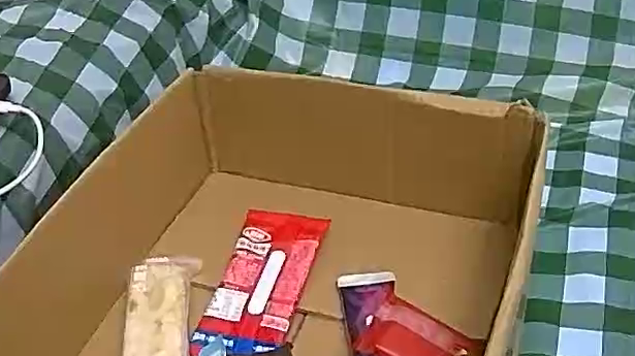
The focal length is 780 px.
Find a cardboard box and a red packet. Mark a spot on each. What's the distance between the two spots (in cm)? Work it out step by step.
Cardboard box: at (424, 187), depth ≈ 58.2 cm
Red packet: at (252, 308), depth ≈ 50.6 cm
Gap in the image plane ≈ 14.8 cm
Depth gap = 58.2 - 50.6 = 7.6 cm
Total distance = √(gap in the image plane² + depth gap²) = √(14.8² + 7.6²) = 16.6 cm
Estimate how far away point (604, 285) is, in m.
0.555
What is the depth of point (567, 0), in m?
0.738
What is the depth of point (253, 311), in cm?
50.6
